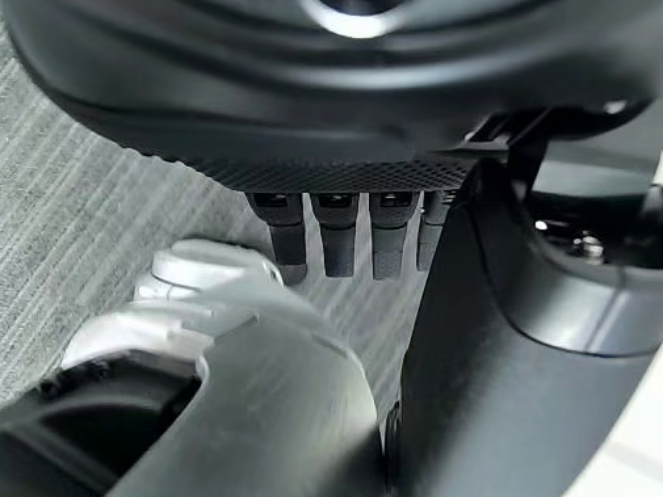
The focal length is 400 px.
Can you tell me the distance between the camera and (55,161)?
57.4 centimetres

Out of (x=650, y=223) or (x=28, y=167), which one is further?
(x=28, y=167)

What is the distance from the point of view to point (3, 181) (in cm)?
56.3

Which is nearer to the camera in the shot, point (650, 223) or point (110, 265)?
point (650, 223)

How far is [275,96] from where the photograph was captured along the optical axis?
0.177 ft

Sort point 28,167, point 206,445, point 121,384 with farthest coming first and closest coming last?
point 28,167 → point 121,384 → point 206,445

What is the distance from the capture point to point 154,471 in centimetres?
6.9

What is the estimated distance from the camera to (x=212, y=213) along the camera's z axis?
0.63m

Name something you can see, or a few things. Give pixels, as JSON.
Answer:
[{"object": "grey floor", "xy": [24, 256]}]

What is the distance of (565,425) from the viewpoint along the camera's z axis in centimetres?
6.1

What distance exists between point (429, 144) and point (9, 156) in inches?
26.20

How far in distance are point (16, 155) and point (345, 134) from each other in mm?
656

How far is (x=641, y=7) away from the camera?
43 mm

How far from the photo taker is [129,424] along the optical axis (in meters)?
0.09

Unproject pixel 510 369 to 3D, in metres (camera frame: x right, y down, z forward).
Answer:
(0.027, 0.018, 0.058)

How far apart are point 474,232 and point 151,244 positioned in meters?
0.62

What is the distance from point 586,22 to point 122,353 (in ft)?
0.48

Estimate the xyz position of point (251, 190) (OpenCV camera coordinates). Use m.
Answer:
(-0.020, -0.015, 0.105)
